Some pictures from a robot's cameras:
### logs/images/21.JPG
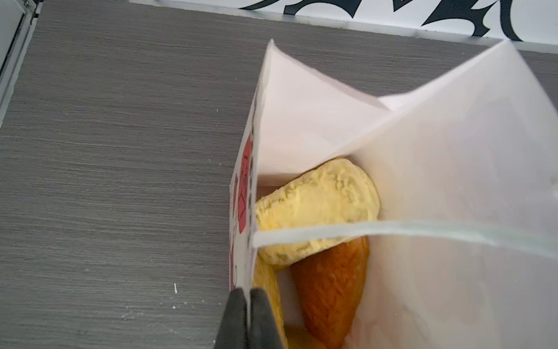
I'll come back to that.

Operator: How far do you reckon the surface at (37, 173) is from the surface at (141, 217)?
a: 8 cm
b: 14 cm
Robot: b
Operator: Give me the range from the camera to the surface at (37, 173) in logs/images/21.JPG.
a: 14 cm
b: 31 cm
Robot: b
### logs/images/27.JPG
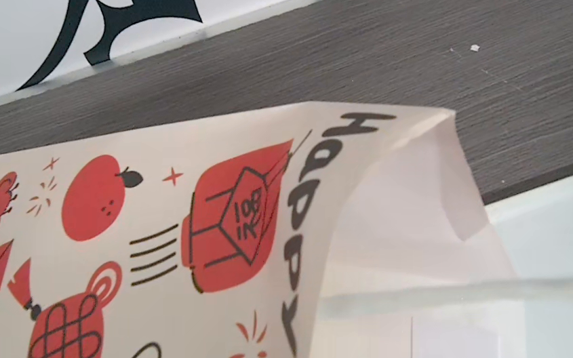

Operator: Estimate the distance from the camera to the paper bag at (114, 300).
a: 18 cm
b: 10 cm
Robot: a
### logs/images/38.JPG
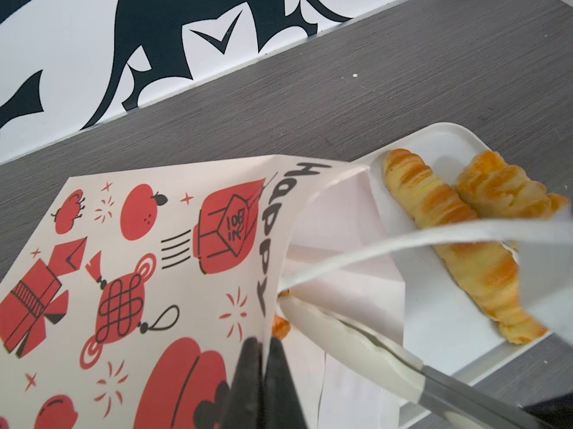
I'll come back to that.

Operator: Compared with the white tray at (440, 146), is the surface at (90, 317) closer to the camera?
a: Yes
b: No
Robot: a
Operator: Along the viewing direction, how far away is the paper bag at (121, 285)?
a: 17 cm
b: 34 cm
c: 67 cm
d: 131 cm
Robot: a
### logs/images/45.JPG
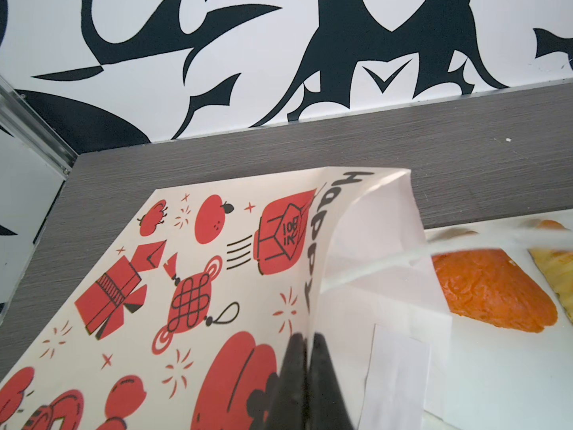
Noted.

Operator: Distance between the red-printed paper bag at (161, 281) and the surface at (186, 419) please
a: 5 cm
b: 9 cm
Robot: b
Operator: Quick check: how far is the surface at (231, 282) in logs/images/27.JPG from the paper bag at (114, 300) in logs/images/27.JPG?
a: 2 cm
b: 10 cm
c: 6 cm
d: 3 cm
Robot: c
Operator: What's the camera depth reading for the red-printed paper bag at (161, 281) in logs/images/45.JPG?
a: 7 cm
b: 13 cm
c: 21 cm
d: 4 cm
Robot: c
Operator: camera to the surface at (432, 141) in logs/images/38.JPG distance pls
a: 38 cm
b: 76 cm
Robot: a
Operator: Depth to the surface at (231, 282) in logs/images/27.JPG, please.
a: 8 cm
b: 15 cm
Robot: b
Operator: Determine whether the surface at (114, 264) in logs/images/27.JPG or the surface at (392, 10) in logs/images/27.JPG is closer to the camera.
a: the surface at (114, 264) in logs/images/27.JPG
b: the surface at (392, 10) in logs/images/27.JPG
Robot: a
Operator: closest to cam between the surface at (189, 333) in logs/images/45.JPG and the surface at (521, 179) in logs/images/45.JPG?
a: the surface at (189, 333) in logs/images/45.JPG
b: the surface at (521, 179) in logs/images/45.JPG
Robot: a
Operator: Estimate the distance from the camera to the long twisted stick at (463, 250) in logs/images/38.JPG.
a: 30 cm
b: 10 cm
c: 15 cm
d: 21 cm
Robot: a
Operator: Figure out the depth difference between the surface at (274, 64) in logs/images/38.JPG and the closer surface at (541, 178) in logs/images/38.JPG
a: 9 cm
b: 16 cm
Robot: a
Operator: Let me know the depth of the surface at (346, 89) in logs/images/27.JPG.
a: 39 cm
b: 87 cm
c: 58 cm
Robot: a
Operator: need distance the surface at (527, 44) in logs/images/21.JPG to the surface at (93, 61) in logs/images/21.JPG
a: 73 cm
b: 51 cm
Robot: a
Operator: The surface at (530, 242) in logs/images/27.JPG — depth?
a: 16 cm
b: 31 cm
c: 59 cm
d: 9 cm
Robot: b
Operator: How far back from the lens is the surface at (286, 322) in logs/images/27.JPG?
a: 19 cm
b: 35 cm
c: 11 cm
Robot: c
